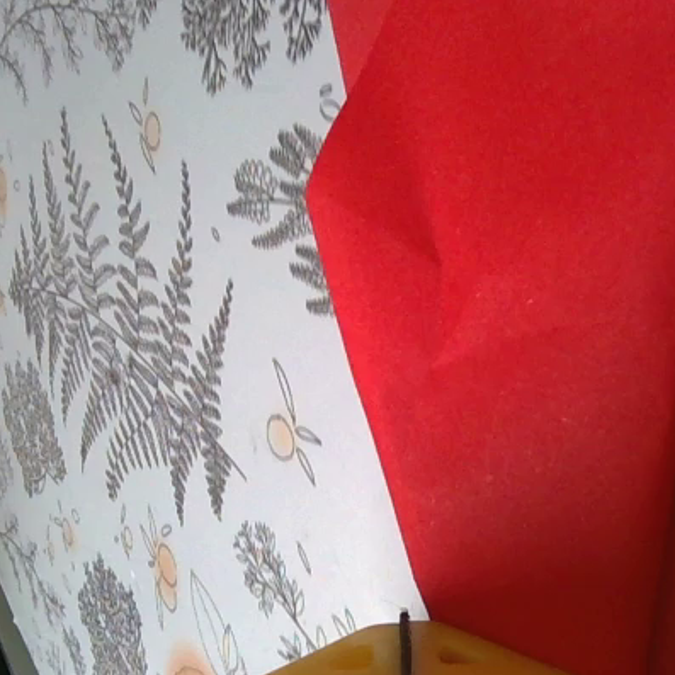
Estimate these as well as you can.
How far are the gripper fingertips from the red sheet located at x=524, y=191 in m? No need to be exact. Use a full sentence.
The separation between the fingertips and the red sheet located at x=524, y=191 measures 0.06 metres.
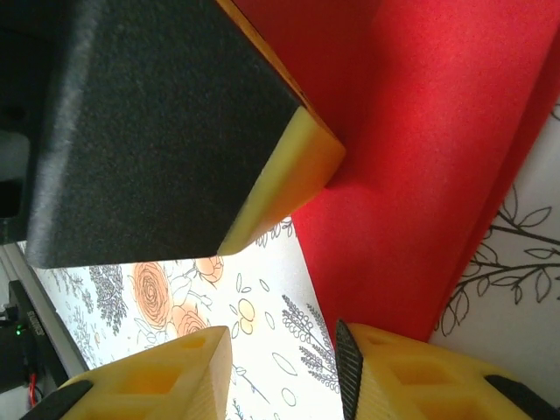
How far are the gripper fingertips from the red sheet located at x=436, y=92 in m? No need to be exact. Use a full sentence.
The separation between the fingertips and the red sheet located at x=436, y=92 measures 0.07 metres.
